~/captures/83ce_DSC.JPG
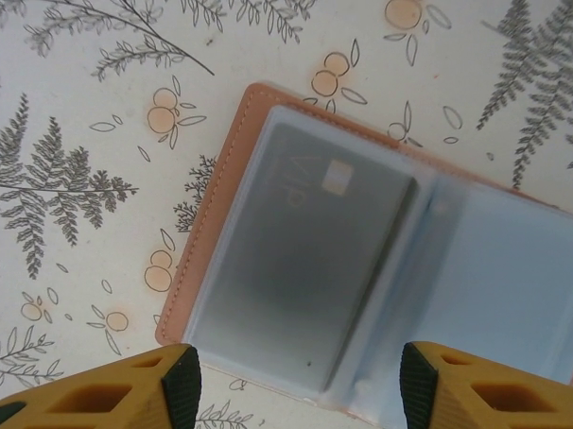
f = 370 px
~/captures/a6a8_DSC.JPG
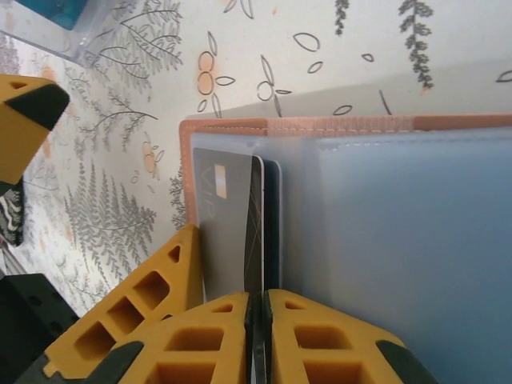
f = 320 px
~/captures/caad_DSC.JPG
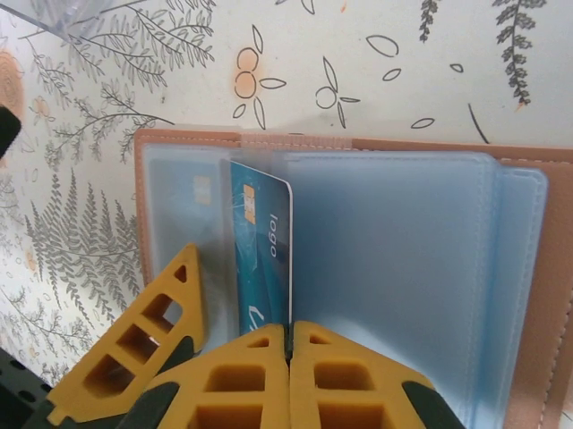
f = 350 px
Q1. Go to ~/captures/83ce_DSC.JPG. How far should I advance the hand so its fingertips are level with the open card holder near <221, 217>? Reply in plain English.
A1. Roughly 5.5 cm ahead of the tips.

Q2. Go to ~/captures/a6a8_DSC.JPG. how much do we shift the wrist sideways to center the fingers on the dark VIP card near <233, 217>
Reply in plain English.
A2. Close to 0.9 cm to the left.

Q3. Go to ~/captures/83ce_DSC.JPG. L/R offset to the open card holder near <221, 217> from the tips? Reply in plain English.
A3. Estimate: 2.9 cm to the left.

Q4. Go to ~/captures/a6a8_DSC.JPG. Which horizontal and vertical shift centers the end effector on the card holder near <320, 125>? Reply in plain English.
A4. Adjust 1.8 cm to the right and 4.9 cm up.

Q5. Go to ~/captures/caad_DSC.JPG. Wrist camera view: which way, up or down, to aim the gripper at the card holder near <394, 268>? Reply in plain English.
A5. Needs to go up.

